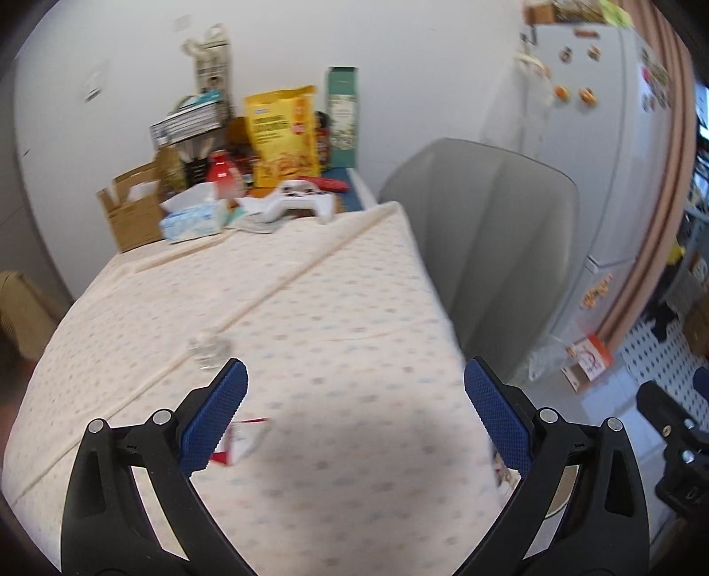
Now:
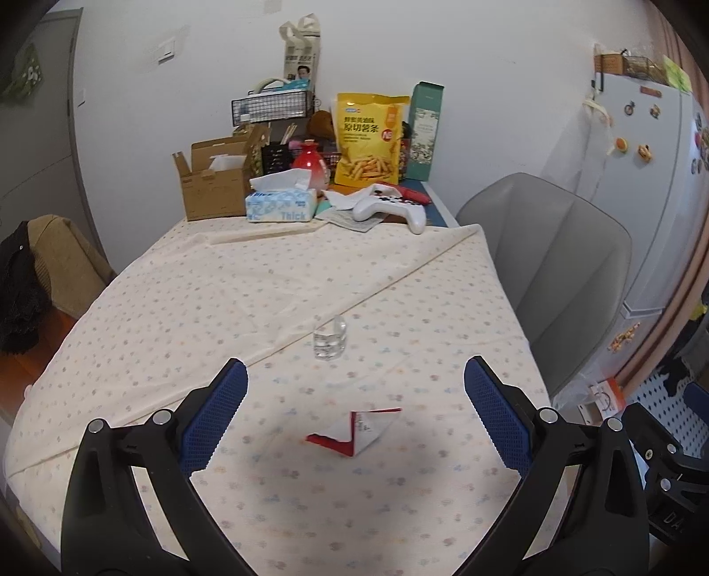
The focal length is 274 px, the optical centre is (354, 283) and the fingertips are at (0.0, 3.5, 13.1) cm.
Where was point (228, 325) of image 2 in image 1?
[140, 348]
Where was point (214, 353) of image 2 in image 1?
[129, 376]
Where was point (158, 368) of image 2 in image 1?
[91, 396]
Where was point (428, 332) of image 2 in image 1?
[317, 331]
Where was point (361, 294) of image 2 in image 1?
[250, 300]
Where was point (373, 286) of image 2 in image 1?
[263, 290]
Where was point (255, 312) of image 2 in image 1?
[161, 332]
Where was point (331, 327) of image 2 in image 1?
[216, 339]
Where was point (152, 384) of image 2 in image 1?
[87, 410]
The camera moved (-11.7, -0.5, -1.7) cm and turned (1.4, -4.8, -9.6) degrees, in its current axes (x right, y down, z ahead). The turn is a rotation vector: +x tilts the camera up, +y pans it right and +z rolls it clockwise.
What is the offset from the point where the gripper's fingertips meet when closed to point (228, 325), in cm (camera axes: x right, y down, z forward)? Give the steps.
In image 1: (140, 348)
Lens distortion: too large to triangulate
Estimated depth ≈ 31.5 cm
Right of the camera ≈ -15.8 cm
Down from the camera ≈ 5.2 cm
From the fingertips = (right, down, depth) - fingertips = (-15.8, 5.2, 31.5) - (0.0, 3.5, 13.1) = (-15.8, 1.7, 18.4) cm
Would closing now pinch that exact spot? no
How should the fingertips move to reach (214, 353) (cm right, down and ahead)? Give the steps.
In image 1: (129, 376)
Lens distortion: too large to triangulate
Estimated depth ≈ 27.7 cm
Right of the camera ≈ -16.0 cm
Down from the camera ≈ 8.0 cm
From the fingertips = (right, down, depth) - fingertips = (-16.0, 8.0, 27.7) - (0.0, 3.5, 13.1) = (-16.0, 4.5, 14.6) cm
Would closing now pinch that exact spot? no
